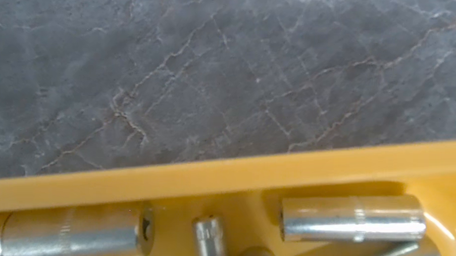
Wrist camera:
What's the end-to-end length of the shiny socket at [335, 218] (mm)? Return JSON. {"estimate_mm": 49}
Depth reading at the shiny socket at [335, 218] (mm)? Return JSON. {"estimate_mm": 112}
